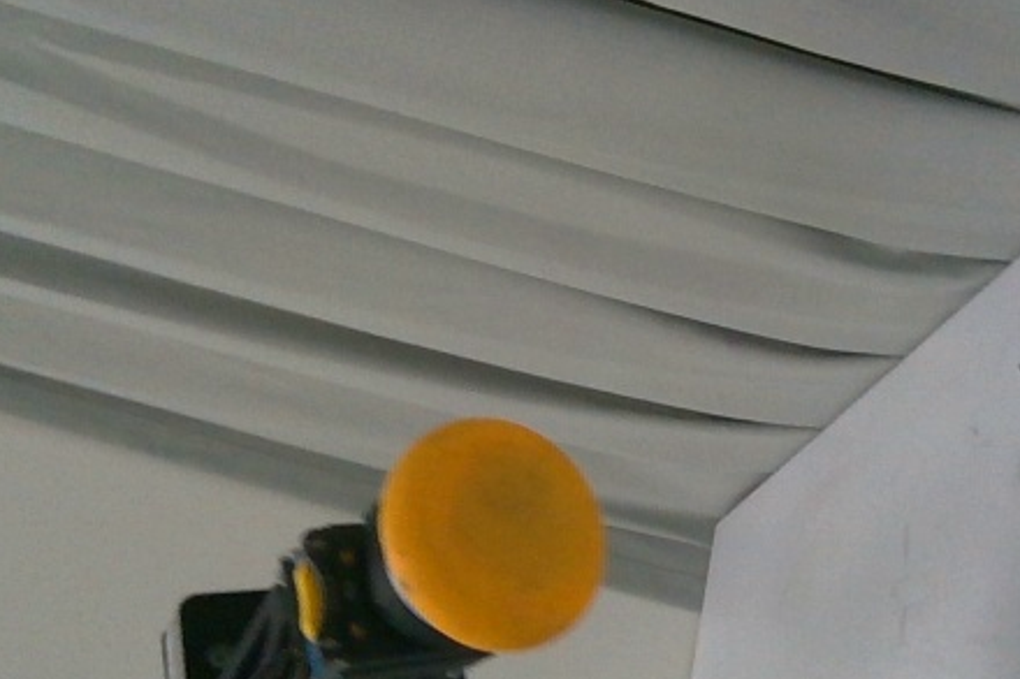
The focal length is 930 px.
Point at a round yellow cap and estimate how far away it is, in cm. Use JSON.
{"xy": [490, 515], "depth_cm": 15.2}
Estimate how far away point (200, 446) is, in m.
0.866
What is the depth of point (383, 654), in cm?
18.3
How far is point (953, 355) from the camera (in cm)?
56.1
